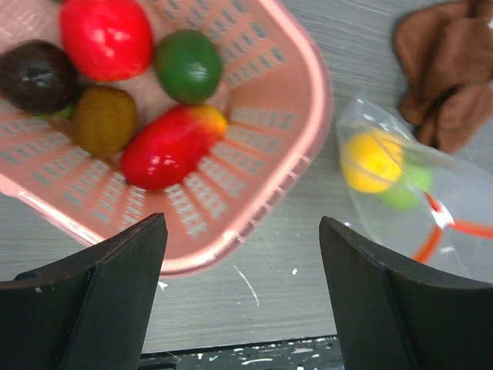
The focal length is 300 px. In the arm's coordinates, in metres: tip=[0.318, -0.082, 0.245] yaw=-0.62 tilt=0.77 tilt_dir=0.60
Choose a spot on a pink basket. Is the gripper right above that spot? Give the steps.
Pink basket: pixel (274, 94)
Where the gripper would land: (189, 174)
Offset right in the image ≈ 0.059 m
Offset up in the image ≈ 0.074 m
Image right, in the arm's axes = (cos(yaw), sin(yaw)) = (cos(-0.62), sin(-0.62)) = (0.814, -0.581)
Image up, in the arm's axes = (-sin(yaw), cos(yaw)) = (0.581, 0.814)
Move = offset right × image right + offset up × image up = 0.059 × (0.814, -0.581) + 0.074 × (0.581, 0.814) = (0.091, 0.026) m
Goal = tip + move = (0.318, -0.082) + (0.091, 0.026) = (0.409, -0.056) m
Distance to move = √(0.091² + 0.026²) = 0.095 m
Lined up (within 0.02 m)? 0.095 ≥ 0.02, so no
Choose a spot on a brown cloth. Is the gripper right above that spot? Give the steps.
Brown cloth: pixel (442, 42)
Where the gripper would land: (189, 174)
Offset right in the image ≈ 0.344 m
Offset up in the image ≈ 0.169 m
Image right, in the arm's axes = (cos(yaw), sin(yaw)) = (cos(-0.62), sin(-0.62)) = (0.814, -0.581)
Image up, in the arm's axes = (-sin(yaw), cos(yaw)) = (0.581, 0.814)
Move = offset right × image right + offset up × image up = 0.344 × (0.814, -0.581) + 0.169 × (0.581, 0.814) = (0.378, -0.062) m
Goal = tip + move = (0.318, -0.082) + (0.378, -0.062) = (0.696, -0.144) m
Distance to move = √(0.378² + (-0.062)²) = 0.383 m
Lined up (within 0.02 m)? 0.383 ≥ 0.02, so no
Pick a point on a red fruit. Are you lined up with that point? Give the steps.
Red fruit: pixel (106, 34)
Where the gripper would land: (189, 174)
Offset right in the image ≈ -0.070 m
Offset up in the image ≈ 0.120 m
Image right, in the arm's axes = (cos(yaw), sin(yaw)) = (cos(-0.62), sin(-0.62)) = (0.814, -0.581)
Image up, in the arm's axes = (-sin(yaw), cos(yaw)) = (0.581, 0.814)
Move = offset right × image right + offset up × image up = -0.070 × (0.814, -0.581) + 0.120 × (0.581, 0.814) = (0.013, 0.138) m
Goal = tip + move = (0.318, -0.082) + (0.013, 0.138) = (0.331, 0.056) m
Distance to move = √(0.013² + 0.138²) = 0.139 m
Lined up (within 0.02 m)? 0.139 ≥ 0.02, so no
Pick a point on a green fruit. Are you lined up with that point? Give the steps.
Green fruit: pixel (187, 59)
Where the gripper would land: (189, 174)
Offset right in the image ≈ -0.006 m
Offset up in the image ≈ 0.104 m
Image right, in the arm's axes = (cos(yaw), sin(yaw)) = (cos(-0.62), sin(-0.62)) = (0.814, -0.581)
Image up, in the arm's axes = (-sin(yaw), cos(yaw)) = (0.581, 0.814)
Move = offset right × image right + offset up × image up = -0.006 × (0.814, -0.581) + 0.104 × (0.581, 0.814) = (0.056, 0.088) m
Goal = tip + move = (0.318, -0.082) + (0.056, 0.088) = (0.374, 0.006) m
Distance to move = √(0.056² + 0.088²) = 0.104 m
Lined up (within 0.02 m)? 0.104 ≥ 0.02, so no
